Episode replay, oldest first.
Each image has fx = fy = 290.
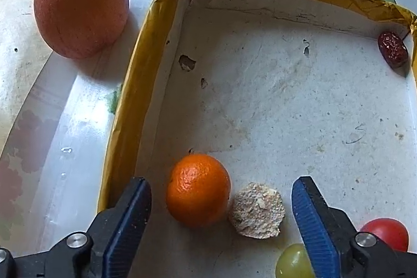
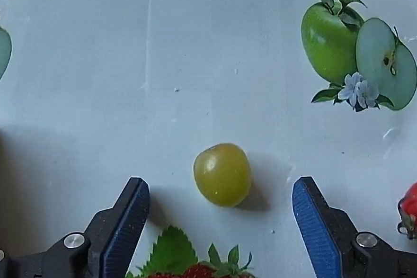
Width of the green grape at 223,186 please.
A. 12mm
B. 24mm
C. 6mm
B. 24mm
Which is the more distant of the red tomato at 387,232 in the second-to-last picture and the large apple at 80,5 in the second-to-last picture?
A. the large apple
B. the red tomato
A. the large apple
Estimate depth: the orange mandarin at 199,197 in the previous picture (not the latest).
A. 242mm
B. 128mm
B. 128mm
